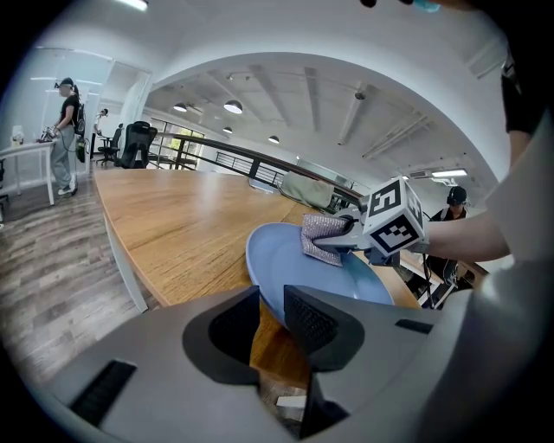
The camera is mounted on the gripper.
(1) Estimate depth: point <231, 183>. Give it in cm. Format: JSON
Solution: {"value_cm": 61}
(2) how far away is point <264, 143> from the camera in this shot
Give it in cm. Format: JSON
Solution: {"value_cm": 561}
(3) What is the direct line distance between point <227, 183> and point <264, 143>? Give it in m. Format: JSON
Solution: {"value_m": 6.17}
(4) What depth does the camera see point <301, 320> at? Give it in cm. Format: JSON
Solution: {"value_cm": 7}
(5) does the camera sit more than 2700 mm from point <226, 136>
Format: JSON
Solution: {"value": true}
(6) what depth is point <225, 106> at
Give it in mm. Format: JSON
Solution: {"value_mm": 2594}
